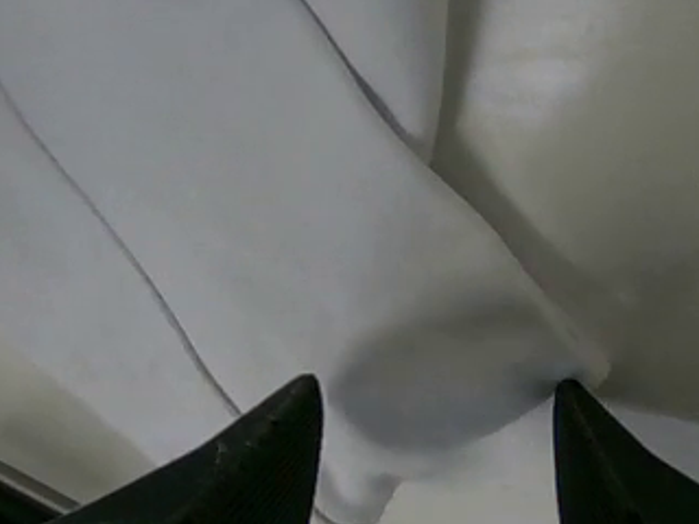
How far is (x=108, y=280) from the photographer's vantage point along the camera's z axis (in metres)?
0.228

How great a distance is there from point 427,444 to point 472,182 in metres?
0.063

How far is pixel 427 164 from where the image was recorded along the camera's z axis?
5.35 inches

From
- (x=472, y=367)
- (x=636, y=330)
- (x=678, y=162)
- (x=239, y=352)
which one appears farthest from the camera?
(x=239, y=352)

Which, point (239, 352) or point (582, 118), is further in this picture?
point (239, 352)

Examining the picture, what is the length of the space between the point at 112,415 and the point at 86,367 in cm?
1.9

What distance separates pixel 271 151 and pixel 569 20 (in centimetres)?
6.6

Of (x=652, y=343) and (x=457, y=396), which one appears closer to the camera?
(x=652, y=343)

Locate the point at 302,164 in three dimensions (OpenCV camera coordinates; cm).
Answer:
(-0.8, -1.7, 15.3)

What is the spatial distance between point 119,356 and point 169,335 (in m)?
0.032

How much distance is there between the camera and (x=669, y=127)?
106 millimetres

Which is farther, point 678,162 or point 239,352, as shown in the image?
point 239,352

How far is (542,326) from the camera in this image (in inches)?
5.44

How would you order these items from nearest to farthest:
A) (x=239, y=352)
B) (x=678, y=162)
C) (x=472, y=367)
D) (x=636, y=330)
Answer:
(x=678, y=162) < (x=636, y=330) < (x=472, y=367) < (x=239, y=352)

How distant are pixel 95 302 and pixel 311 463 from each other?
119 mm

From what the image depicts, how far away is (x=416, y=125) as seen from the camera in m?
0.132

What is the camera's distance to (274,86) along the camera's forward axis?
0.147 meters

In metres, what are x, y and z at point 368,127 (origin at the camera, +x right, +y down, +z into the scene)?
(0.003, -0.021, 0.138)

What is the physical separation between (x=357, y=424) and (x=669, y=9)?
0.110m

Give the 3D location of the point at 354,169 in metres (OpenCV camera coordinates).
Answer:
(0.001, -0.015, 0.144)

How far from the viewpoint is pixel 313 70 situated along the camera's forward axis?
0.458 feet

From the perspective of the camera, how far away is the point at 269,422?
0.122 m

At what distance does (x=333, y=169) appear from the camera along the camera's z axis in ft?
0.485
